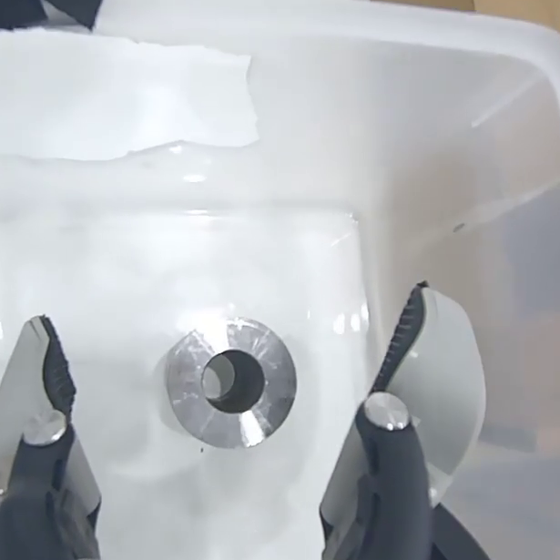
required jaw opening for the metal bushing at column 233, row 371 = 3.8 cm
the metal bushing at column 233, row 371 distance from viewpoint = 13.4 cm
